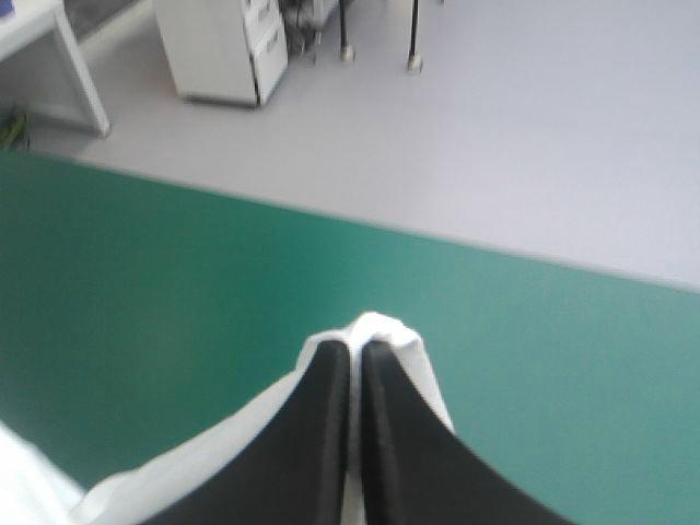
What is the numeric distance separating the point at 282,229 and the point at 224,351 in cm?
21.3

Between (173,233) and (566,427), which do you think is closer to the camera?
(566,427)

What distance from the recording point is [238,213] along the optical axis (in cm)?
81.2

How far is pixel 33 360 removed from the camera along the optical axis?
25.28 inches

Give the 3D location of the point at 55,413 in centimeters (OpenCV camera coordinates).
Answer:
(-32.0, 19.3, 59.4)

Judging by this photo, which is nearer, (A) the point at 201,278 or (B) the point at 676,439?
(B) the point at 676,439

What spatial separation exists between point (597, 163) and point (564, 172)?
13.5cm

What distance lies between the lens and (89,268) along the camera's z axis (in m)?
0.74

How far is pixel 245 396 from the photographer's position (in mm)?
603

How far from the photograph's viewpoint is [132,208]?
82.5 centimetres

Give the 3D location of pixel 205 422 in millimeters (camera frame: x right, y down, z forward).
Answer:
(-154, 199, 584)

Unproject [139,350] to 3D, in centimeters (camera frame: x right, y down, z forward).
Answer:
(-25.0, 13.5, 64.9)

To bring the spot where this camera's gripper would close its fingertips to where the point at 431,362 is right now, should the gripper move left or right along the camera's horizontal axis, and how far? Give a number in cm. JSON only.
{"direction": "right", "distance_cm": 9.5}

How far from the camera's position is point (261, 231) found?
2.577 ft

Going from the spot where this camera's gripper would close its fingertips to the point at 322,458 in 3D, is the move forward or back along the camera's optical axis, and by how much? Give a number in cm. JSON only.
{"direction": "back", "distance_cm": 4.8}

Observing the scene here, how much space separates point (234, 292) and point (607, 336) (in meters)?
0.47

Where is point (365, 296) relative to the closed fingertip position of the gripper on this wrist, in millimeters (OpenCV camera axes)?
(21, 45, 576)

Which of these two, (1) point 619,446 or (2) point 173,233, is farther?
(2) point 173,233

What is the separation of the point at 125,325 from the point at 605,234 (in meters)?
1.48

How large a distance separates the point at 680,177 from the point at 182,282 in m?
1.81

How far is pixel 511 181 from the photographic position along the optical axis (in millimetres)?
1881

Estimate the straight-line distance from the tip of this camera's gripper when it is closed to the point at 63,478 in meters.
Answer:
0.54

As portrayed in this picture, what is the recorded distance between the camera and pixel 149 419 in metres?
0.59

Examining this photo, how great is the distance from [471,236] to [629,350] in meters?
1.06

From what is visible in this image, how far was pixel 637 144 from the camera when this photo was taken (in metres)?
2.00
